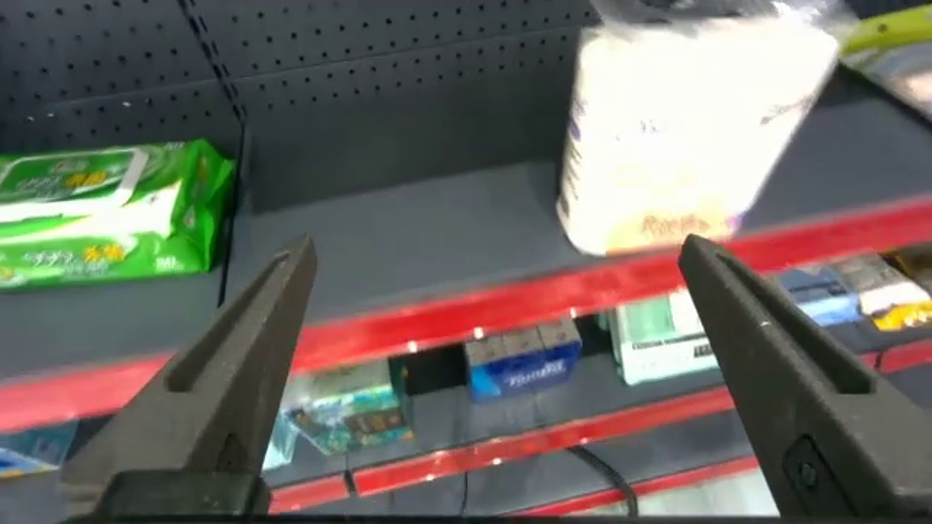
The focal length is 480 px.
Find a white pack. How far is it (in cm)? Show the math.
Pixel: (685, 131)
Edges: (567, 128), (797, 128)
Span in the image = 797 - 567 = 230 px
Real span ≈ 15.7 cm
Depth = focal length * real span / span in the image = 480 * 15.7 / 230 = 32.8 cm
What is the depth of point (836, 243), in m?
0.40
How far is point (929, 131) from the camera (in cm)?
45.4
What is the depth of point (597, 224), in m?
0.36
